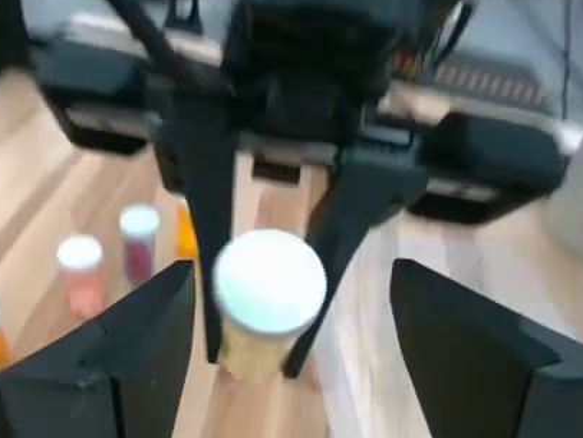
Operator: How wide does the white cap @ (270,279) measure?
Robot: 0.026 meters
Operator: Could you work out the distance between the bottle @ (79,253) and the white cap @ (270,279)?
Robot: 0.206 meters
Operator: In this picture, how far from the camera is the bottle @ (79,253)?
Robot: 0.288 meters
Operator: please estimate depth for the white cap @ (270,279)
Robot: 0.111 meters
